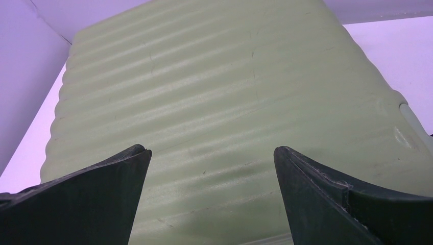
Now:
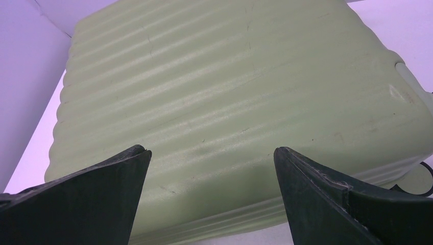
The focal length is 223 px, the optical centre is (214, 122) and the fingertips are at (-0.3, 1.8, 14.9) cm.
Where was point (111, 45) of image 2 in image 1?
[111, 60]
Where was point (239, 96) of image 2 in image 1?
[242, 126]
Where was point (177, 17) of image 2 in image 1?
[180, 37]
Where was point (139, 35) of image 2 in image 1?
[140, 52]
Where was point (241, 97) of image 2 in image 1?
[245, 128]
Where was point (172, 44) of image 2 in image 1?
[175, 64]
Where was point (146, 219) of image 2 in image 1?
out of view
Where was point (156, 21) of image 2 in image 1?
[158, 39]
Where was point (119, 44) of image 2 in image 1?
[119, 59]
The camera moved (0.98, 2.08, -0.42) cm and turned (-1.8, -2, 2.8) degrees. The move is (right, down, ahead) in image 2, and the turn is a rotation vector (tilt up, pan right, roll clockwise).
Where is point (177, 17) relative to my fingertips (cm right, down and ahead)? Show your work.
Match in image 1: (180, 37)
Lens distortion: small
Without the rotation = (180, 37) rotated by (1.8, 2, -2.8) degrees = (183, 31)
Parallax in y = 31 − 17 = 14 px
Pixels from centre = 31 − 122 = -91 px
Depth = (focal length × move down − pixels from centre × move ahead) / parallax = (223 × 2.08 − (-91) × (-0.42)) / 14 = (463.84 − 38.22) / 14 = 425.62 / 14 = 30.4 cm
Right of the camera = (x − centre x) × depth / focal length = (177 − 214) × 30.4 / 223 = -5.0 cm
Down from the camera = (y − centre y) × depth / focal length = (17 − 122) × 30.4 / 223 = -14.3 cm
Offset = (right, down, depth) − fingertips = (-5.0, -14.3, 30.4) − (-0.3, 1.8, 14.9) = (-4.7, -16.1, 15.5) cm
Between the fingers? no
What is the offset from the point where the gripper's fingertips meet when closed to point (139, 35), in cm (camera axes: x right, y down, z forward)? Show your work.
Match in image 1: (140, 52)
Lens distortion: small
Without the rotation = (140, 52) rotated by (1.8, 2, -2.8) degrees = (144, 49)
Parallax in y = 49 − 35 = 14 px
Pixels from centre = 49 − 122 = -73 px
Depth = (focal length × move down − pixels from centre × move ahead) / parallax = (223 × 2.08 − (-73) × (-0.42)) / 14 = (463.84 − 30.66) / 14 = 433.18 / 14 = 30.9 cm
Right of the camera ≈ -10.6 cm
Down from the camera ≈ -12.1 cm
Offset = (right, down, depth) − fingertips = (-10.6, -12.1, 30.9) − (-0.3, 1.8, 14.9) = (-10.3, -13.9, 16.0) cm
Between the fingers? no
